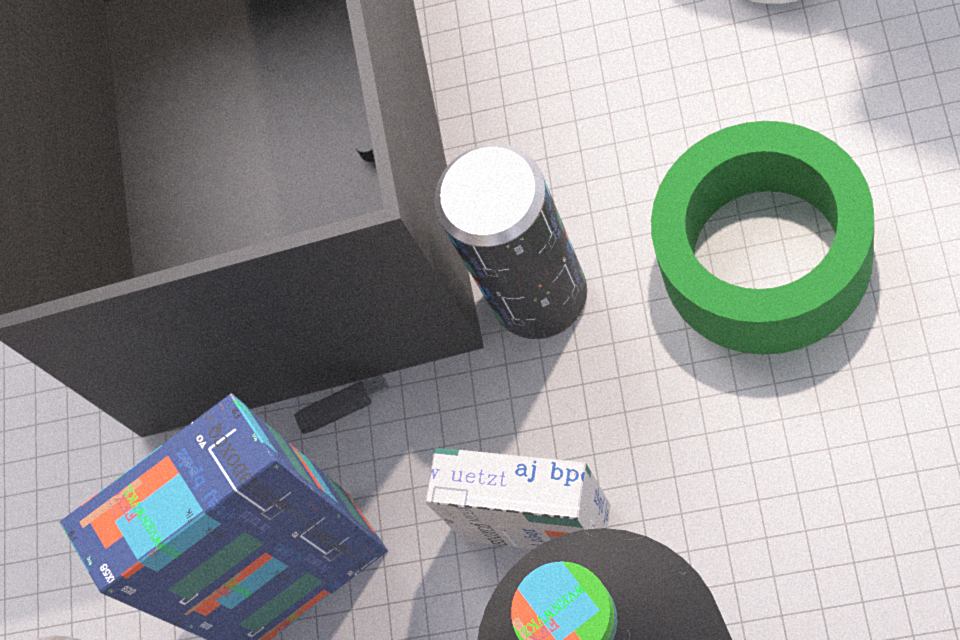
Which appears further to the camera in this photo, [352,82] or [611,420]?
[352,82]

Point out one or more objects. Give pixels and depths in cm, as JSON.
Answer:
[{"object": "box", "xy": [223, 530], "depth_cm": 67.4}]

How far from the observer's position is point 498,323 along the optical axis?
84.3 centimetres

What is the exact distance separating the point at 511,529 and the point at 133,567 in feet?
0.63

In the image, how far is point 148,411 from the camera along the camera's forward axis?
2.736ft

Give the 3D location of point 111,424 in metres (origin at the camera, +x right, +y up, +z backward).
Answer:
(-0.208, -0.059, -0.874)

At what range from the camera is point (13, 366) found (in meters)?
0.90

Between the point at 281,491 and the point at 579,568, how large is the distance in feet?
0.79

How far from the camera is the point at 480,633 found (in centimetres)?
54.4

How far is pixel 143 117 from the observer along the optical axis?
941mm

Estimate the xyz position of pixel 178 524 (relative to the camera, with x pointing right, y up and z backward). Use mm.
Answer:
(-127, -86, -652)

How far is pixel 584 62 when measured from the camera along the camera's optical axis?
0.89 metres

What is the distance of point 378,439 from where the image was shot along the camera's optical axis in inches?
32.86

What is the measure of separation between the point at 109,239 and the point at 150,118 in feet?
0.32

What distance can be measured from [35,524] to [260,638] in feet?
0.52

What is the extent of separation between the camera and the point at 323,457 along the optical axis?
0.84m

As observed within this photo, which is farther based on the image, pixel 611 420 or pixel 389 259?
pixel 611 420

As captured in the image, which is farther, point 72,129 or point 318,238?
point 72,129
